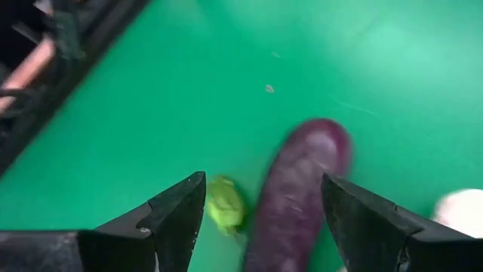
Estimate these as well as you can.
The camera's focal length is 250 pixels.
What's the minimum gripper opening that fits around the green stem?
around 2.3 centimetres

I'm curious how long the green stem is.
around 3.7 centimetres

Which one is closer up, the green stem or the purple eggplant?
the purple eggplant

